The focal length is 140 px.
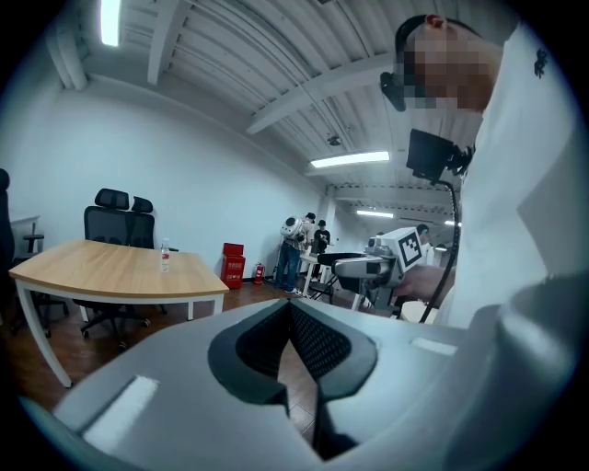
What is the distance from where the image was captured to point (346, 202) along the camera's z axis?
4.505 m

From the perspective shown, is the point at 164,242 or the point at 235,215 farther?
the point at 235,215

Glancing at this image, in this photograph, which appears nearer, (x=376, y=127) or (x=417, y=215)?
(x=376, y=127)

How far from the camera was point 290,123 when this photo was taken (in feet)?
5.512

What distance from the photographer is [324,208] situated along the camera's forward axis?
360.9 centimetres

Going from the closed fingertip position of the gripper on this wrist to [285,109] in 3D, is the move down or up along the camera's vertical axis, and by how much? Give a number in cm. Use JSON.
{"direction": "up", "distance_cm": 143.1}

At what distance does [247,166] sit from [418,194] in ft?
11.621

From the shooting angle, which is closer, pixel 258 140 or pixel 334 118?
pixel 334 118

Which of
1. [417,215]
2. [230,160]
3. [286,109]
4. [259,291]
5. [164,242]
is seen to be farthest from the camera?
[417,215]

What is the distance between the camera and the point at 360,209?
4.428 m

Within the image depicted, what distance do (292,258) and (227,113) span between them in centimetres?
228.4

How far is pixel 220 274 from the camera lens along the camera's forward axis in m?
1.875

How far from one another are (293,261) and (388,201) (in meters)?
2.702

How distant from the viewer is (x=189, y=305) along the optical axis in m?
0.984

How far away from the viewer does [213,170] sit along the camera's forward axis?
155.4 cm

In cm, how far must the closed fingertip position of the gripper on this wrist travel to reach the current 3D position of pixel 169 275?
76.5

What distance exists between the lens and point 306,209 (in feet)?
10.290

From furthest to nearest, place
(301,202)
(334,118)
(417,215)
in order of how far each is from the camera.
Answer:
(417,215) → (301,202) → (334,118)

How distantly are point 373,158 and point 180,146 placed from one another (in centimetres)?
225.7

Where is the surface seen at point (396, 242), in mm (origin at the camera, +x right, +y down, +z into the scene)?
(175, 13, 206)

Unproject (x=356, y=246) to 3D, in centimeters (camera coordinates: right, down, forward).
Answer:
(230.3, 42.5, 484.2)

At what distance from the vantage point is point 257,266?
2.310 m

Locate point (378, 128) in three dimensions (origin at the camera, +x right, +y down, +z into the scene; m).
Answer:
(1.104, -1.387, 1.383)

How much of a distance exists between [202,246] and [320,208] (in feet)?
9.603

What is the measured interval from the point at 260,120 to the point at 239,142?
0.472m

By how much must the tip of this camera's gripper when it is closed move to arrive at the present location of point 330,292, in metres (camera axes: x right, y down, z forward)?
(0.522, 0.786, 1.761)

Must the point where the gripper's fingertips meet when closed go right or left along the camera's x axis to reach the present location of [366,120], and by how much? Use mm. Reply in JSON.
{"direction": "right", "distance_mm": 904}
